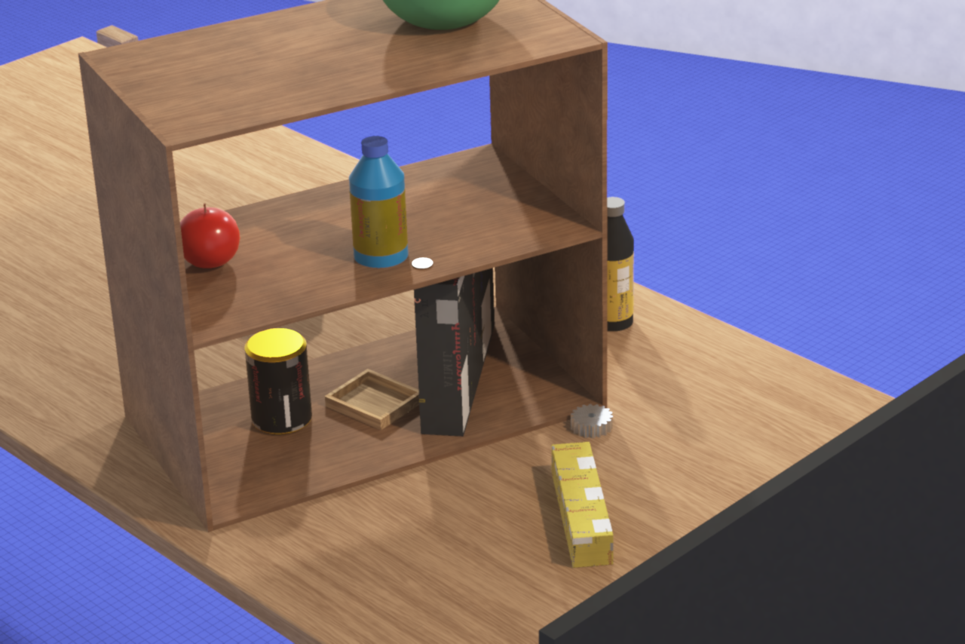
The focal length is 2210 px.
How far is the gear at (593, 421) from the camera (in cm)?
269.5
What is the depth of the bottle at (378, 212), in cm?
256.2
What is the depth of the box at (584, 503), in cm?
251.1
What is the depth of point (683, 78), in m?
5.679
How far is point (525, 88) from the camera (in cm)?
267.5
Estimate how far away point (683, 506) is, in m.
2.531
